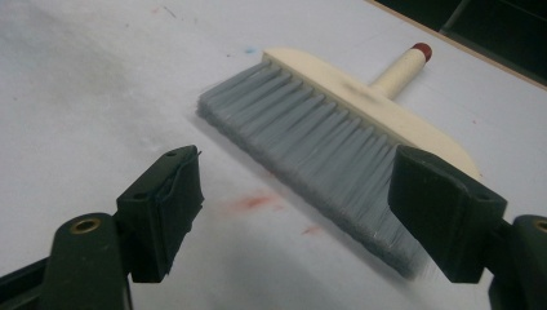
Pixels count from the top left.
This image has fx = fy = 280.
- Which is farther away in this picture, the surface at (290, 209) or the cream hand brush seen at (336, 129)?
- The cream hand brush seen at (336, 129).
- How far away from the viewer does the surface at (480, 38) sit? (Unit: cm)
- About 133 centimetres.
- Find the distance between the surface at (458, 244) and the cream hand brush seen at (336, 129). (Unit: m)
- About 0.11 metres.
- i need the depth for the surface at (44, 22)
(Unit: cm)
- About 20 centimetres.
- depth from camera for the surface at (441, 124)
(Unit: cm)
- About 23 centimetres.
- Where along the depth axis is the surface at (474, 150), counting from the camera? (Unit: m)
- About 0.22 metres.
